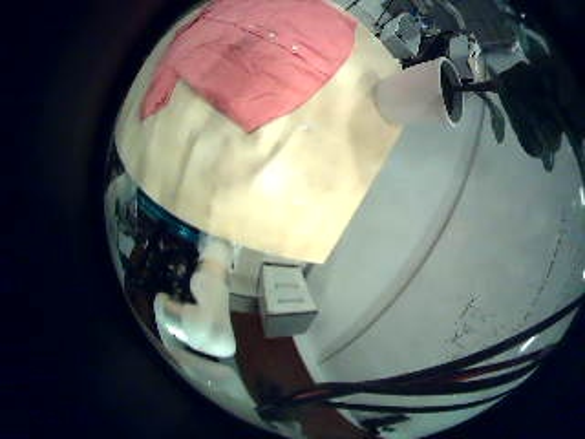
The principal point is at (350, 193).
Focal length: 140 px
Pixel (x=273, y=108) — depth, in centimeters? 24.5
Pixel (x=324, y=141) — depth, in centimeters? 33.7
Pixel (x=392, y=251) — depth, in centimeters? 75.2
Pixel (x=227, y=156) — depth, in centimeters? 22.9
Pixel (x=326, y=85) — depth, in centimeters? 28.6
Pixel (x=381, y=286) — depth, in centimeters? 70.6
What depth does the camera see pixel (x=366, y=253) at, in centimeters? 86.3
